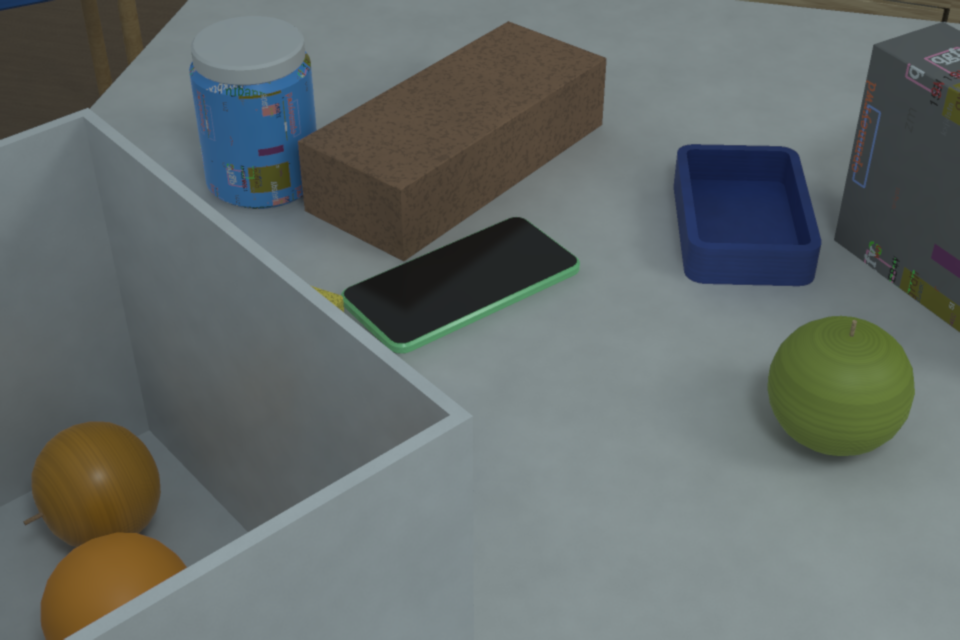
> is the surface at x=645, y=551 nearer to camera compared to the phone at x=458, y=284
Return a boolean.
True
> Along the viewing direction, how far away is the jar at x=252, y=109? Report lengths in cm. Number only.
94.7
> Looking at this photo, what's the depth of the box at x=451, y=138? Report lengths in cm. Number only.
96.6
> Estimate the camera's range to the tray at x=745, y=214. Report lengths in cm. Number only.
99.5
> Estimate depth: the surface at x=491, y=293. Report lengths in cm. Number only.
91.4
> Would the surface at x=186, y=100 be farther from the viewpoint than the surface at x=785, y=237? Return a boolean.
True
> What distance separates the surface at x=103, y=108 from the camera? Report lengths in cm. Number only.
111.9
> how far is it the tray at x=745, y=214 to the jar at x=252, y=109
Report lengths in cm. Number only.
36.2
